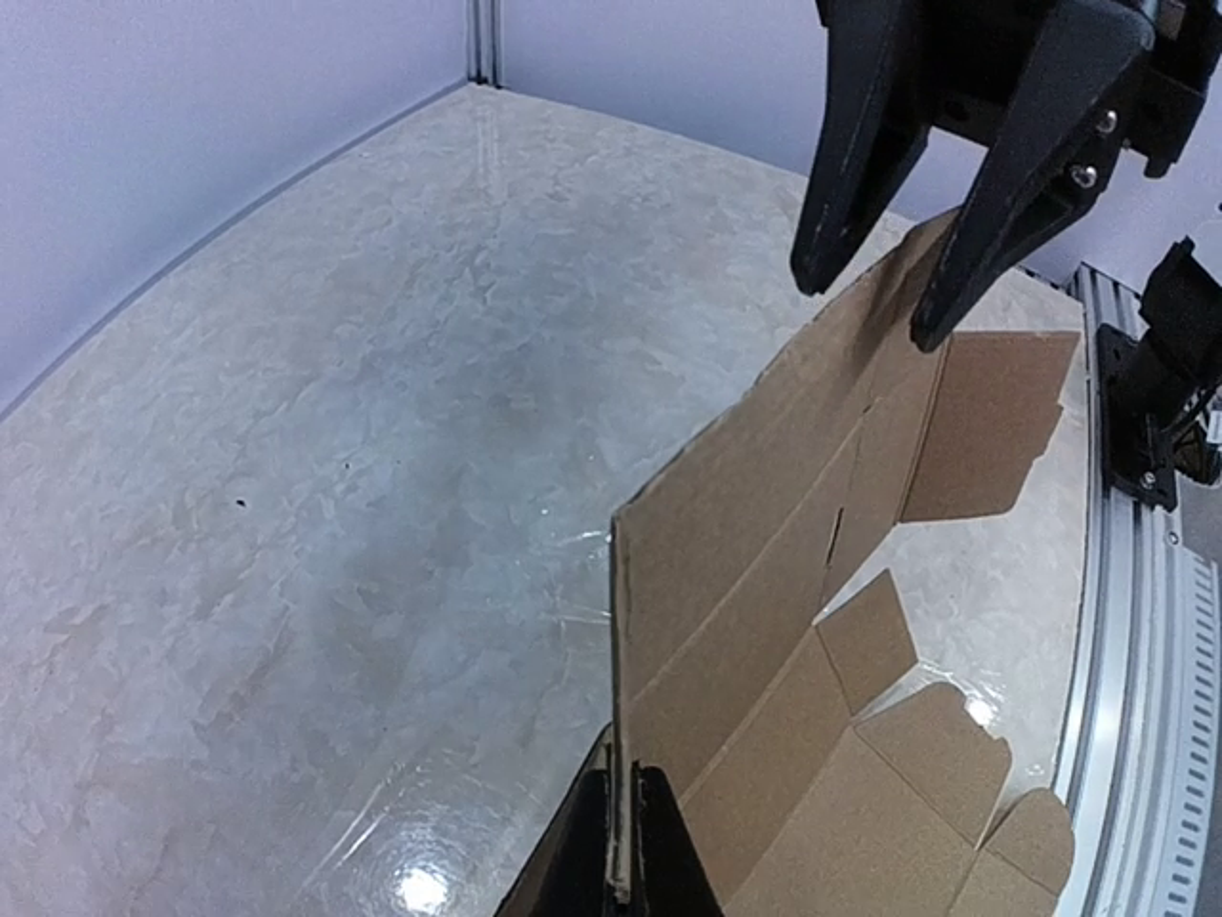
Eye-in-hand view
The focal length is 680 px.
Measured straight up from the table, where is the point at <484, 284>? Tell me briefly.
Its height is 0.00m.
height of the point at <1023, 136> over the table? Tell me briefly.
It's 0.26m up.
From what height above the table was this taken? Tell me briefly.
The camera is at 0.30m.
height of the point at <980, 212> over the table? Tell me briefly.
It's 0.25m up.
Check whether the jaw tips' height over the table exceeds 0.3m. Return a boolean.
False
